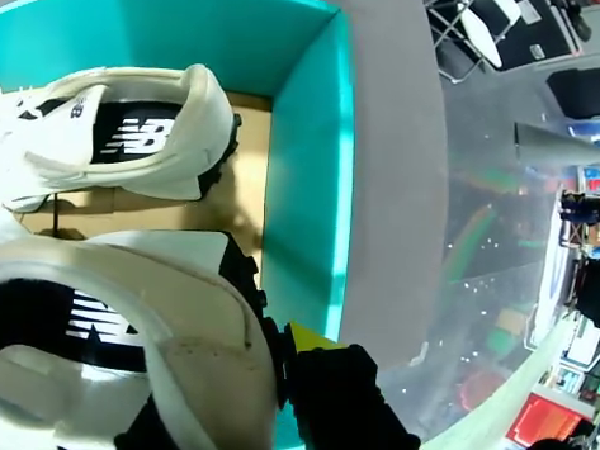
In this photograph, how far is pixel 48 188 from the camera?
121 millimetres

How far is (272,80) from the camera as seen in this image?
21.3cm

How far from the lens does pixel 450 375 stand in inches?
59.45

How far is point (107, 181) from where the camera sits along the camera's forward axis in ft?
0.43

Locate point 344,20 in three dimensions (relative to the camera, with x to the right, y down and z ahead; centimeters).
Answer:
(3.1, -12.5, 12.9)

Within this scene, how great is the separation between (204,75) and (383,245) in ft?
0.92

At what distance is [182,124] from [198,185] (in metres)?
0.09

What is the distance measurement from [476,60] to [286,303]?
2.50 metres

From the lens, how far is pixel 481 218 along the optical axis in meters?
1.55

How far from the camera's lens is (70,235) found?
0.18 metres

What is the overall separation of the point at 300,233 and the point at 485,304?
207.1cm

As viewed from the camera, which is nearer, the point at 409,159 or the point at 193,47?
the point at 193,47

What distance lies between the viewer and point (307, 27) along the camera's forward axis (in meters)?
0.14

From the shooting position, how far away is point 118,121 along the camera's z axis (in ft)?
0.52

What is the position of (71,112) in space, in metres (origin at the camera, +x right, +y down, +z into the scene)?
(-0.141, -0.072, 0.111)

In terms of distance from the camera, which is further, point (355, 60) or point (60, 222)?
point (355, 60)

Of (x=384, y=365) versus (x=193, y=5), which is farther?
(x=384, y=365)
